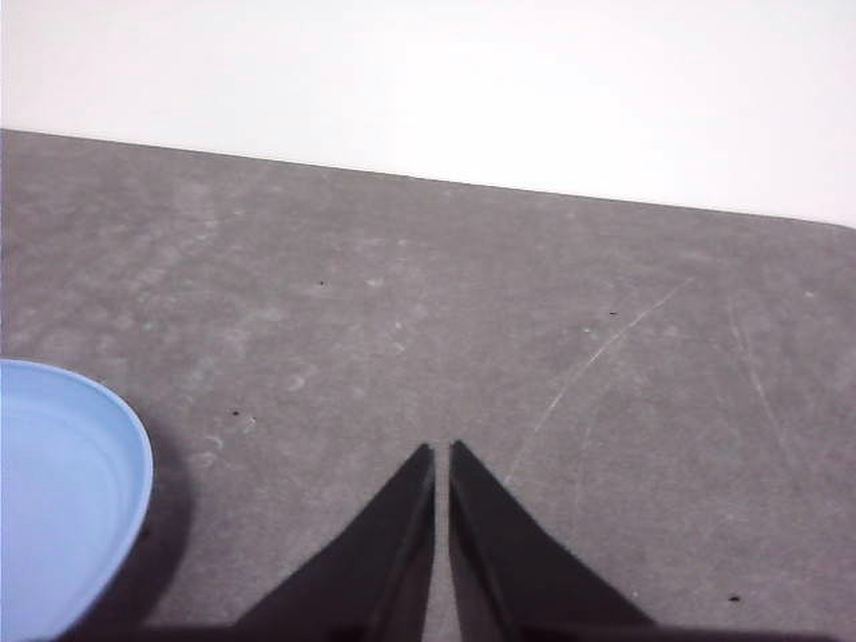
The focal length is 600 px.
- From the fingertips, how far forward (along the gripper axis) is the blue plate seen at x=60, y=495? Tell me briefly.
- Roughly 11.3 cm ahead of the tips.
- the move, not forward, that aims the claw at the blue plate seen at x=60, y=495? Tell me briefly.
- Shift 16.5 cm to the left and 9.4 cm down.
